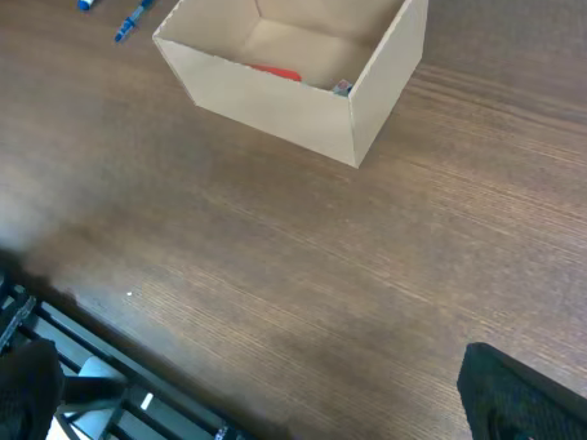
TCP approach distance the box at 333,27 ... 0.400 m
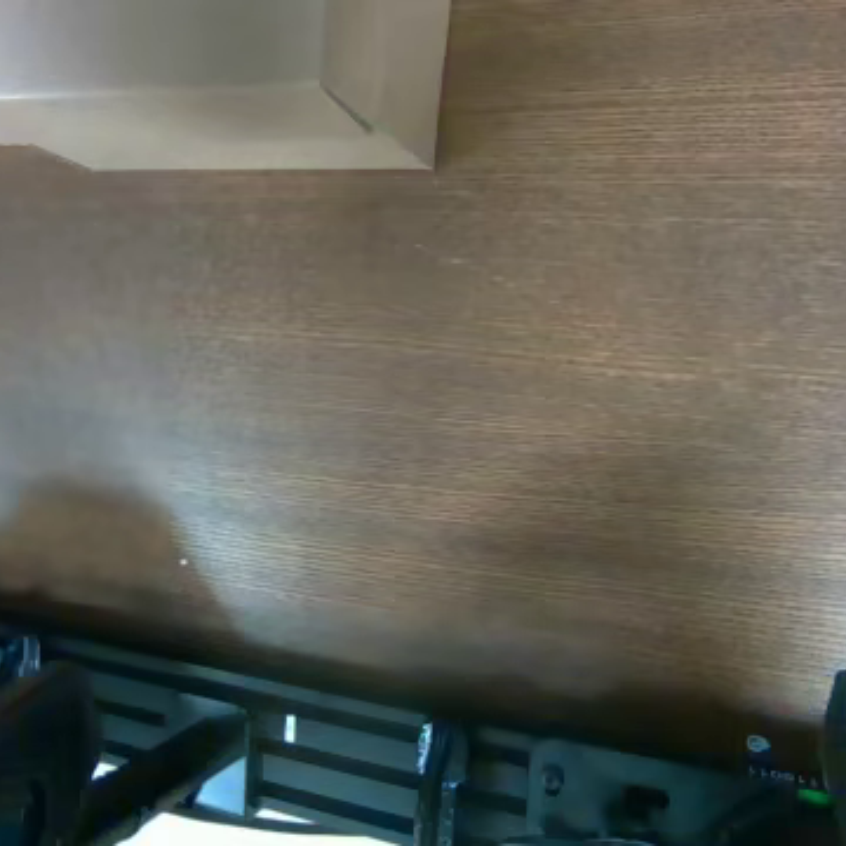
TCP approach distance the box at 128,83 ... 0.212 m
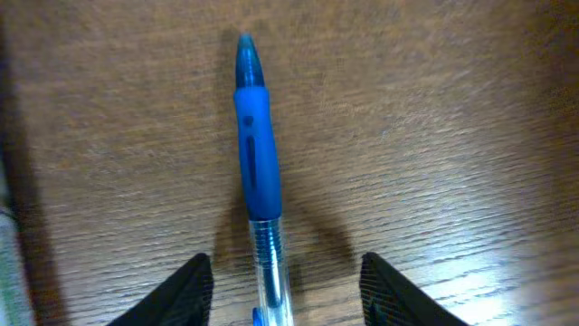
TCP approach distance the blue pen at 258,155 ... 0.014 m
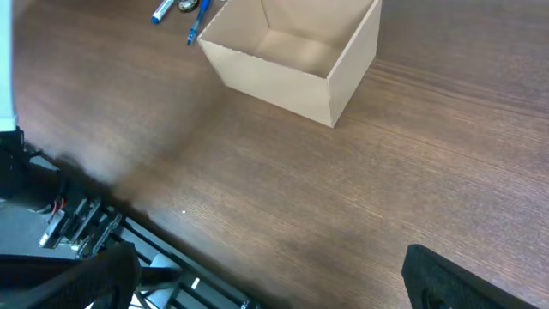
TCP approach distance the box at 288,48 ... 0.412 m
